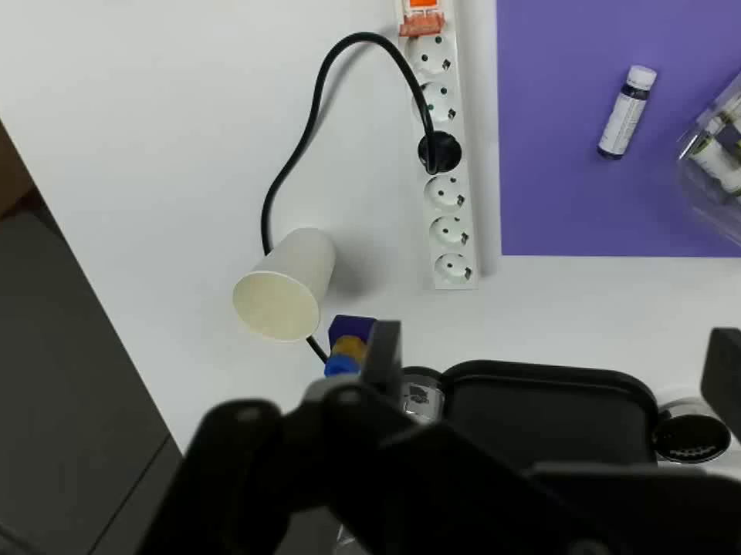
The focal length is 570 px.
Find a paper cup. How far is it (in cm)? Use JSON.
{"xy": [285, 286], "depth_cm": 54.2}
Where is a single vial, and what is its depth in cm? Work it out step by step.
Location: (624, 116)
Opposite edges: (608, 157), (645, 67)
Size in the image = sqrt((645 - 608)**2 + (157 - 67)**2) = 97 px
Physical size ~ 7.9 cm
Distance = focal length * physical size / size in the image = 570 * 7.9 / 97 = 46.4 cm
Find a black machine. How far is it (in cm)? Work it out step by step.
Location: (548, 409)
Opposite edges: (443, 410), (656, 423)
Size in the image = sqrt((656 - 443)**2 + (423 - 410)**2) = 213 px
Physical size ~ 26.0 cm
Distance = focal length * physical size / size in the image = 570 * 26.0 / 213 = 69.6 cm
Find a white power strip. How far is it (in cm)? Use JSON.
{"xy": [448, 208], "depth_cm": 54.8}
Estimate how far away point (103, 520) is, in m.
1.269
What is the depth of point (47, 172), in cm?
61.9
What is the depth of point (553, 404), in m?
0.674
